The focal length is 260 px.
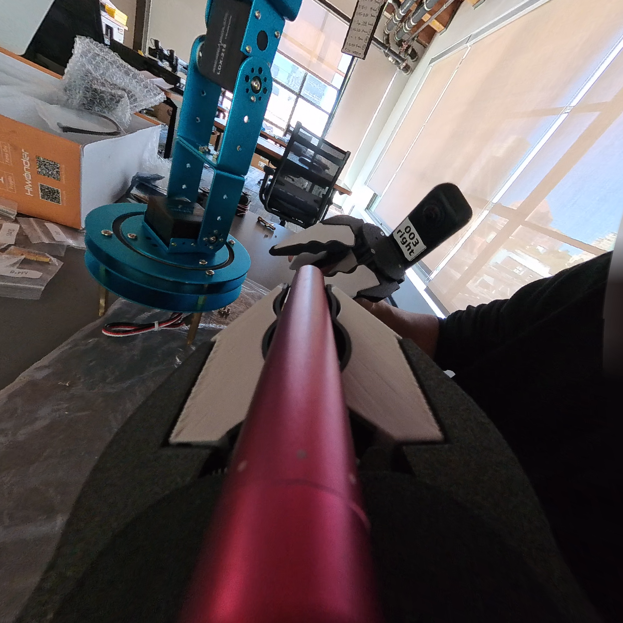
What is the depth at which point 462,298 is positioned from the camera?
6.638ft

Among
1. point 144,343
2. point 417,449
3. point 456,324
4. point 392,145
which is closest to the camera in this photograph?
point 417,449

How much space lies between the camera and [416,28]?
4.105m

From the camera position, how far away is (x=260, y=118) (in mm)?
172

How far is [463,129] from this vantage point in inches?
109.55

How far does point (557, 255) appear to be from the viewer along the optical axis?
151.4 cm

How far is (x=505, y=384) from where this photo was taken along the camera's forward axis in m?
0.309

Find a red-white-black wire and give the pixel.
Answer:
(141,327)

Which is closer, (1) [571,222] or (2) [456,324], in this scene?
(2) [456,324]

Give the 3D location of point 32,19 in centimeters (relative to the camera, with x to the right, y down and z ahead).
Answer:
(-41.7, -43.6, 39.1)

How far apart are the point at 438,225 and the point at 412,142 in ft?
15.141

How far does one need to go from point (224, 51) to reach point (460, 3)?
6.199m

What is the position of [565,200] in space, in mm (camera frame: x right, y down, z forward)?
(1527, -669, 1570)

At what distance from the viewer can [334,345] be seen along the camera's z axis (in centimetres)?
8.5

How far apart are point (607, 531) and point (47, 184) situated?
556mm

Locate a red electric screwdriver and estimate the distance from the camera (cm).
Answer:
(296, 438), 4.9 cm

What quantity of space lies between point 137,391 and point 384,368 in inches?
7.06

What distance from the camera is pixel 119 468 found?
57mm

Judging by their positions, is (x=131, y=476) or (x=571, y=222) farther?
(x=571, y=222)
